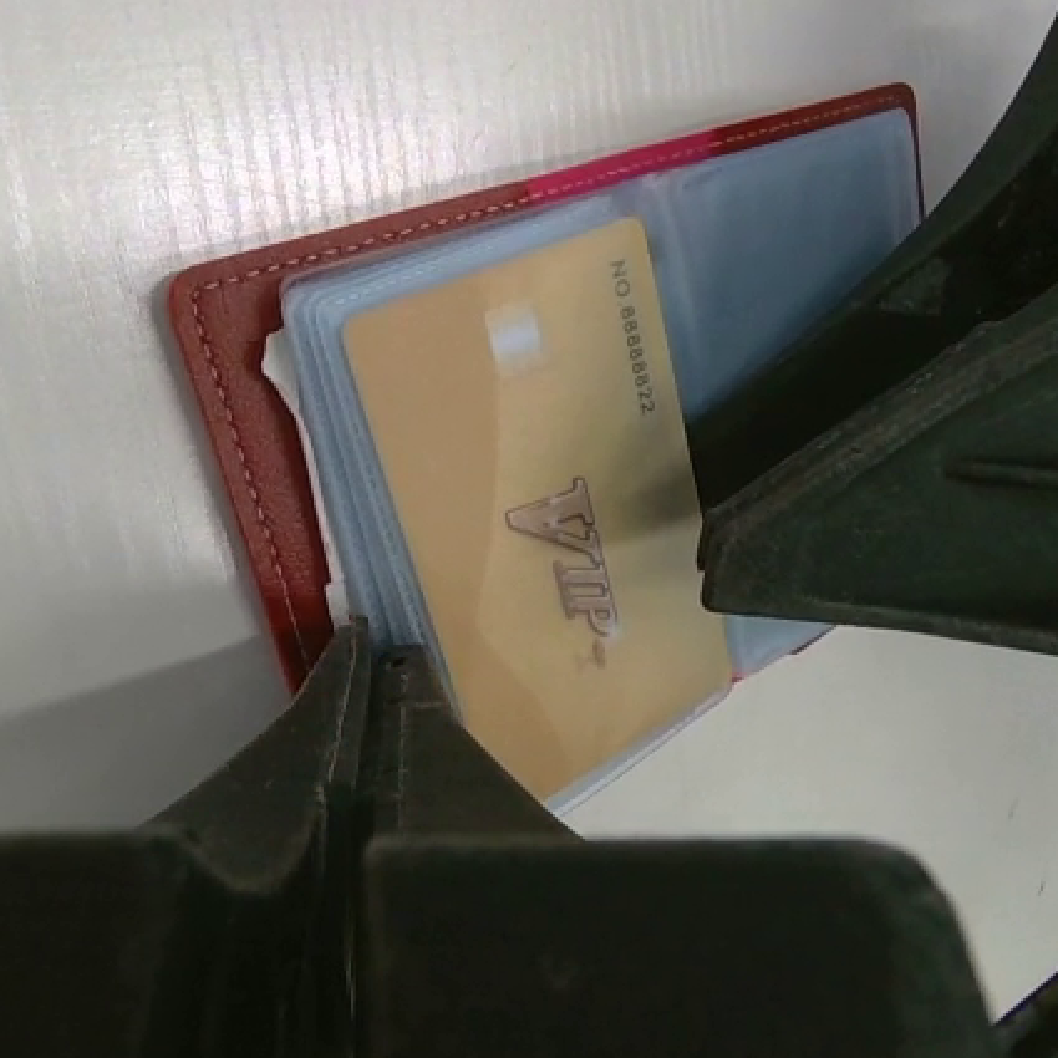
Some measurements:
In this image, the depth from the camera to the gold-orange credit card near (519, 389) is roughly 15 centimeters.
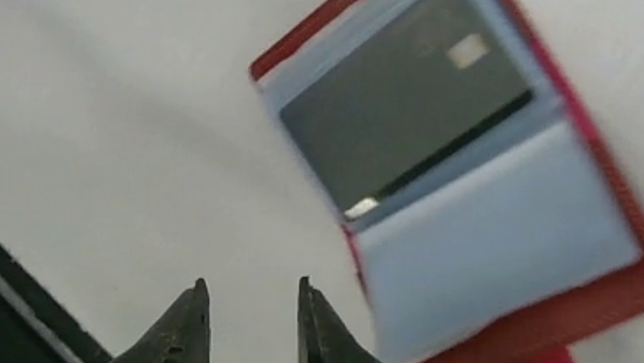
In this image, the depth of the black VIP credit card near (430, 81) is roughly 25 centimeters.
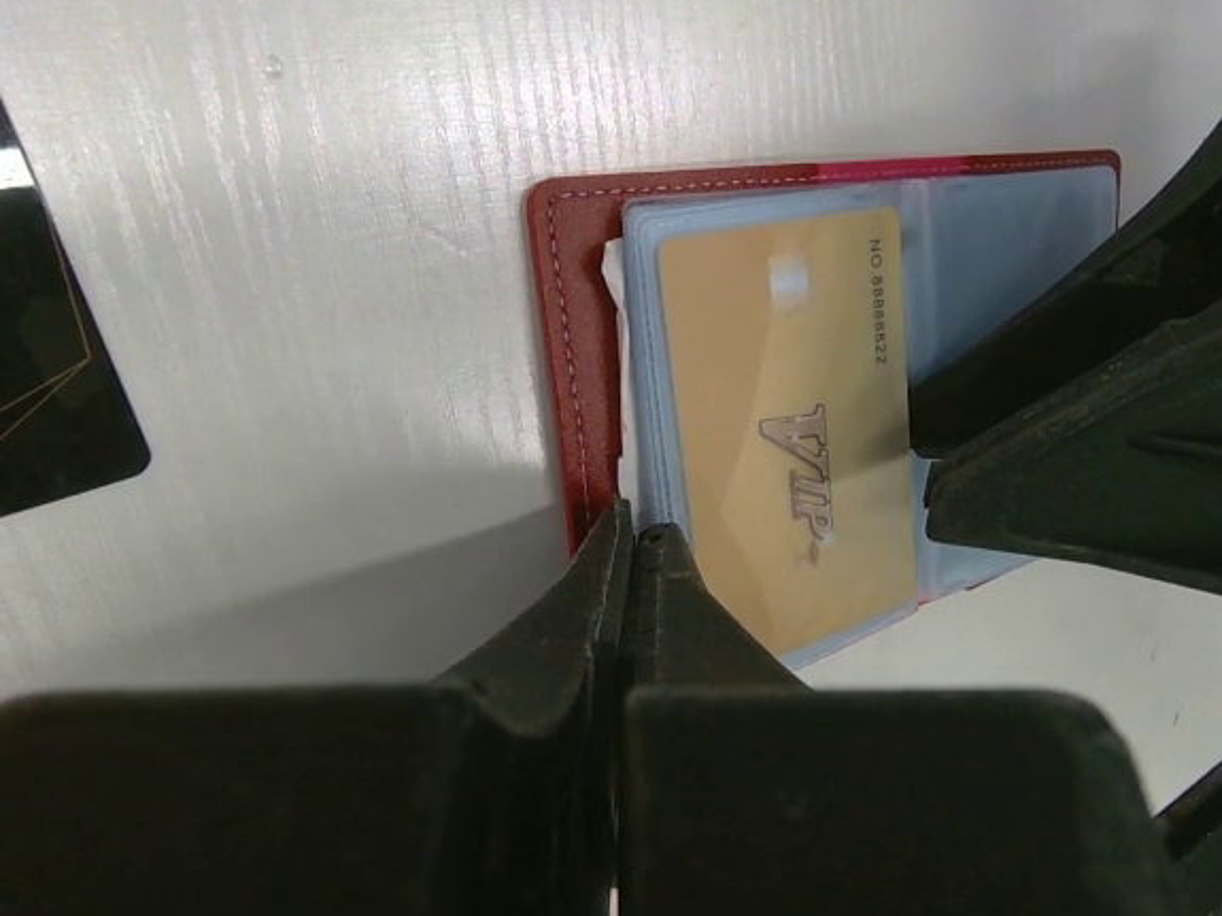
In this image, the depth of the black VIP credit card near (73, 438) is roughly 11 centimeters.
